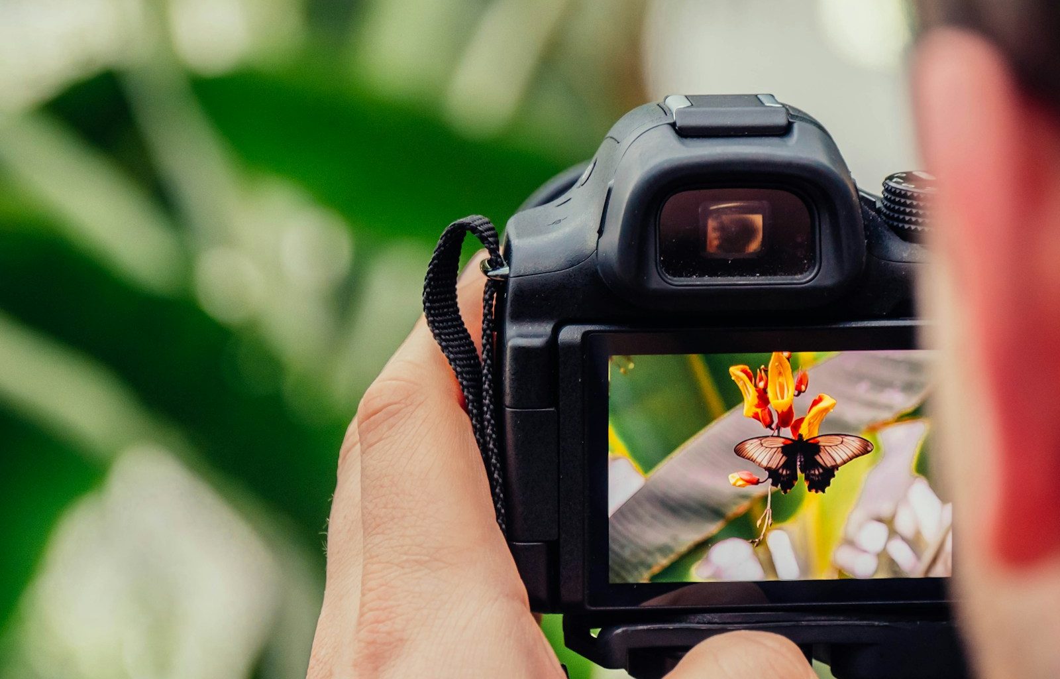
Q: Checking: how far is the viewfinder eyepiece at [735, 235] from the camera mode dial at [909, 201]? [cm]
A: Roughly 3 cm.
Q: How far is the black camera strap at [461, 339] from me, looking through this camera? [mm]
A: Roughly 268 mm.
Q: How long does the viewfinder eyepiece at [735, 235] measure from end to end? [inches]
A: Roughly 1 in.
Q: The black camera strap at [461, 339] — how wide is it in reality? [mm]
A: Roughly 10 mm.
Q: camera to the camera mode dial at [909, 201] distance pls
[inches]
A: Roughly 10 in.
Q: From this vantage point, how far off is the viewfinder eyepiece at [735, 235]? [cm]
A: Roughly 25 cm.
